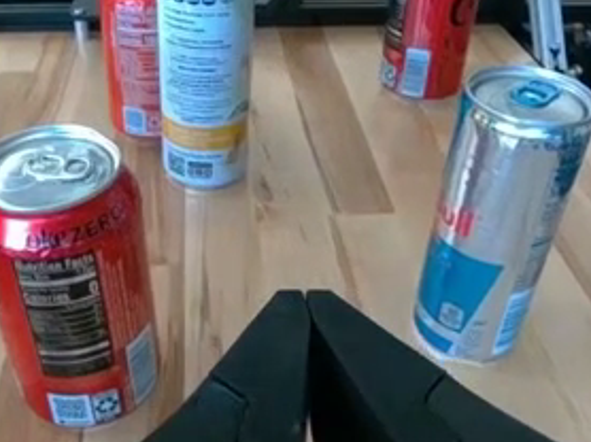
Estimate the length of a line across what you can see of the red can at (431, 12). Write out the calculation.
Physical size ≈ 6.2 cm
Opposite edges: (392, 5), (473, 20)
Size in the image = √((473 − 392)² + (20 − 5)²) = 82 px
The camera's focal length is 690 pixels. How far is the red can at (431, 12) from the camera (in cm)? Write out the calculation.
Depth = focal length × physical size ÷ size in the image = 690 × 6.2 ÷ 82 = 52.2 cm
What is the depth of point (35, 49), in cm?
63.7
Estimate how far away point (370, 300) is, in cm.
37.4
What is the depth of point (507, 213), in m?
0.286
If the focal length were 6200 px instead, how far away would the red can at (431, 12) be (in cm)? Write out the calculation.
Depth = focal length × physical size ÷ size in the image = 6200 × 6.2 ÷ 82 = 468.8 cm
